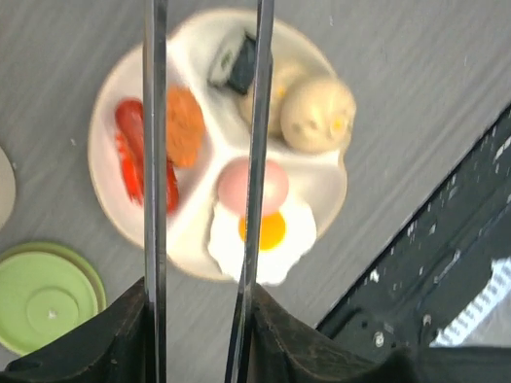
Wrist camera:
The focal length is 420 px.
Operator: How far in front of the end effector tip, along its axis, is the beige bun? Round it.
Robot: 0.17 m
Operator: Am I, at my fingertips, closer than 0.3 m to the brown nugget?
Robot: yes
Operator: How far forward of the tool tip is the fried egg located at (274, 238), along the tool axis? Round it.
Robot: 0.14 m
Operator: Where is the pink egg located at (231, 185) left-right relative to the gripper fingers, and how far? Round it.
Robot: 0.02 m to the right
Operator: Depth reading at the red sausages? Round it.
Robot: 0.32 m
Operator: By how much, and which way, is the cream divided plate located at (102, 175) off to the side of the gripper? Round it.
Robot: 0.08 m to the left
Operator: After going 0.07 m forward, am I still short of the green lid?
Robot: yes
